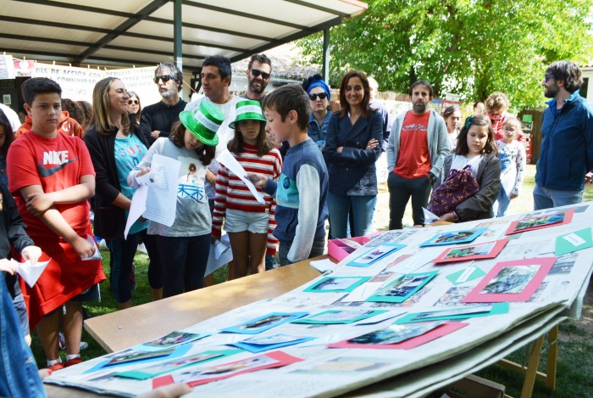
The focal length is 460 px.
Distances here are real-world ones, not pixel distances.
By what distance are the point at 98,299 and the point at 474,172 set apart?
280 centimetres

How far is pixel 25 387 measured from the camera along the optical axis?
91 cm

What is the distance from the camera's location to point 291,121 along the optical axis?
2.42 m

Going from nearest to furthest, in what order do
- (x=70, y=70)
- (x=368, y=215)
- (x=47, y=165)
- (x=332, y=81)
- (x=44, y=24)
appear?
1. (x=47, y=165)
2. (x=368, y=215)
3. (x=70, y=70)
4. (x=44, y=24)
5. (x=332, y=81)

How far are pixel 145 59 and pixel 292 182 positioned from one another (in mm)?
10350

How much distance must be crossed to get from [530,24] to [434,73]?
10.7 ft

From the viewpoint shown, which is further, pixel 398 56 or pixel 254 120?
pixel 398 56

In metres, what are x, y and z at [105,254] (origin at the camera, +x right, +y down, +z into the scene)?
(-2.21, 0.64, 5.31)

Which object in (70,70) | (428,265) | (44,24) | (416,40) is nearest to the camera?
(428,265)

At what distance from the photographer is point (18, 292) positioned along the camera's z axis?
7.11 ft

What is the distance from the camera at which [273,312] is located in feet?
4.79

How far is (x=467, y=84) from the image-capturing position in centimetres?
1593

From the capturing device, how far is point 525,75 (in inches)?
595

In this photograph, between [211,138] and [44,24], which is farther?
[44,24]

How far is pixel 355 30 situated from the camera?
16406 mm

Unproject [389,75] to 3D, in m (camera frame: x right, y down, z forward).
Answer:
(3.30, -4.40, 16.30)

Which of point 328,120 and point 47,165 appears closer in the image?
point 47,165

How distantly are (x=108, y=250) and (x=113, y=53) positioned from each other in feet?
22.6

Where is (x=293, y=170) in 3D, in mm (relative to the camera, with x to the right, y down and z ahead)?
(-15, -145, 2369)

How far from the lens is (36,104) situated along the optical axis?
242 centimetres

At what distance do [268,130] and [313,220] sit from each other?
4.72 feet

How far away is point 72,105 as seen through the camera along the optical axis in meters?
5.28

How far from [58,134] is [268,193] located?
1.24 m
